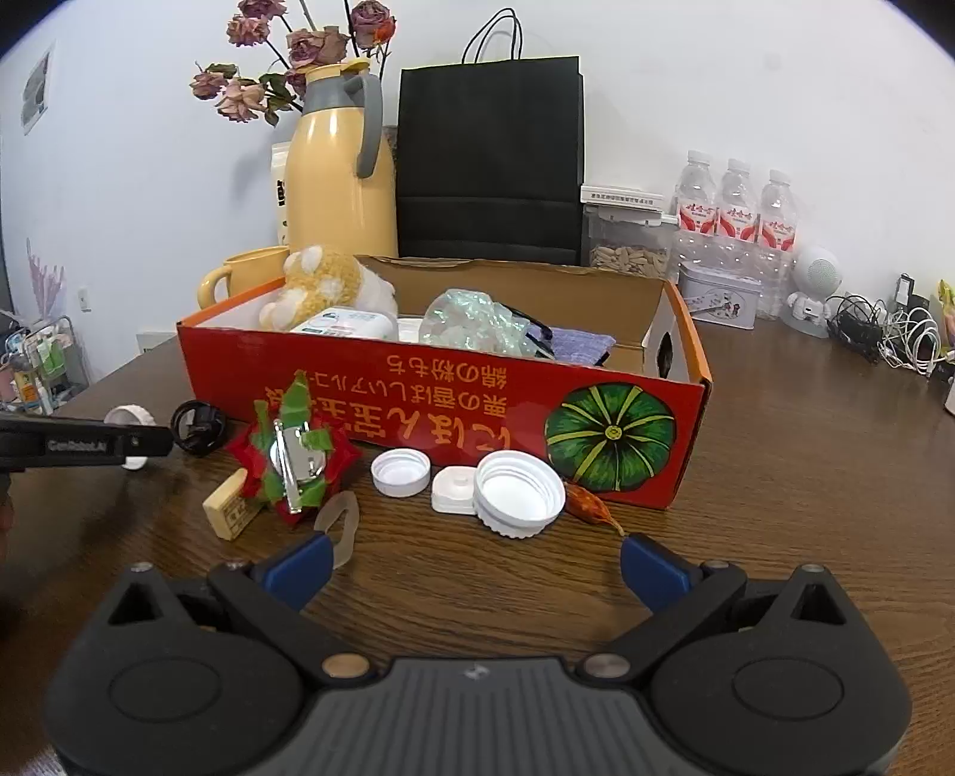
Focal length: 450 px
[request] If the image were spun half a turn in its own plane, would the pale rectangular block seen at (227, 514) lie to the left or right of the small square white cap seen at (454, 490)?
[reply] right
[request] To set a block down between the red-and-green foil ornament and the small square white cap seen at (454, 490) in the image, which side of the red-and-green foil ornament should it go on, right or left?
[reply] right
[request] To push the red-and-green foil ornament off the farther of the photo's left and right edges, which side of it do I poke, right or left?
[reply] left
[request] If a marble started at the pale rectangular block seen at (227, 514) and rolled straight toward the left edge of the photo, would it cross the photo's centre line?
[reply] no
